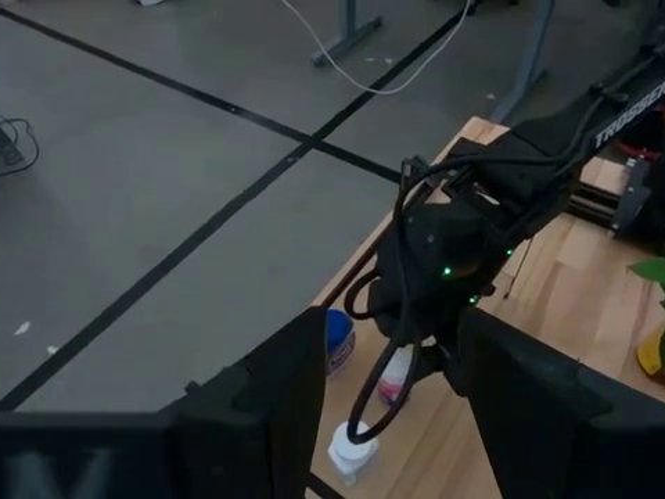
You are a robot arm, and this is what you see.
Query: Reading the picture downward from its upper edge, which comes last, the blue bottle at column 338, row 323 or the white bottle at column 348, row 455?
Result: the white bottle
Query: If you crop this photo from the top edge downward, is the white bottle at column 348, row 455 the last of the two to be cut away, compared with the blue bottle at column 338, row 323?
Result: yes
